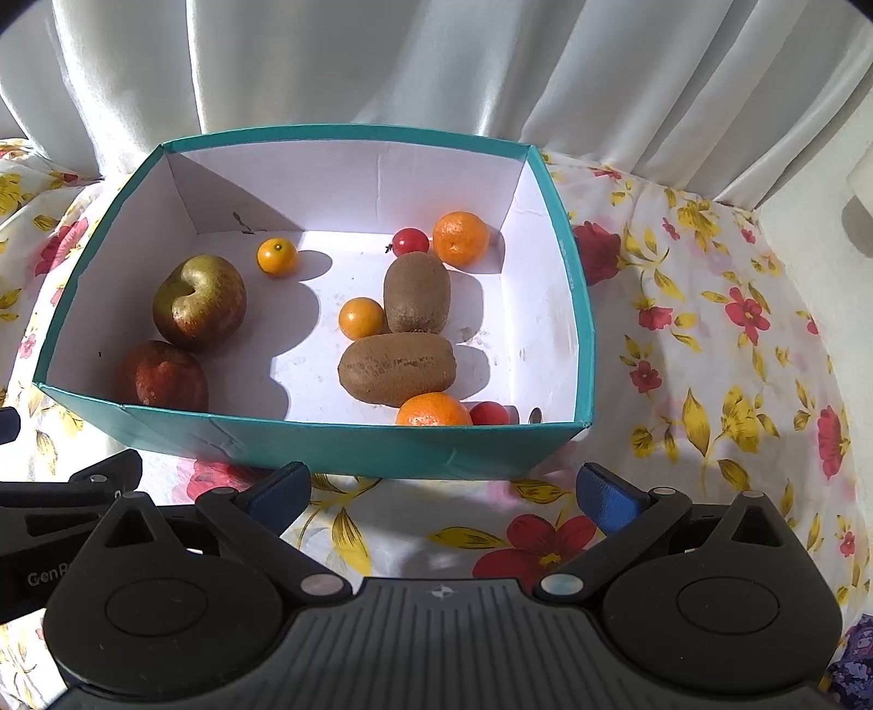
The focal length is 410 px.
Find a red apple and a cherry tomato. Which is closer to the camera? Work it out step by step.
Red apple: pixel (162, 376), depth ≈ 19.9 cm
Cherry tomato: pixel (407, 240), depth ≈ 31.0 cm
Comparison: 19.9 < 31.0
Answer: red apple
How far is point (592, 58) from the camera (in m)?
0.29
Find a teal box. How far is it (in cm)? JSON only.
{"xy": [328, 188], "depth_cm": 29.0}
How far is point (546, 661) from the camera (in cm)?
3.7
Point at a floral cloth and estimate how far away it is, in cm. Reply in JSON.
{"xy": [719, 395], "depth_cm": 31.3}
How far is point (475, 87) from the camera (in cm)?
33.7
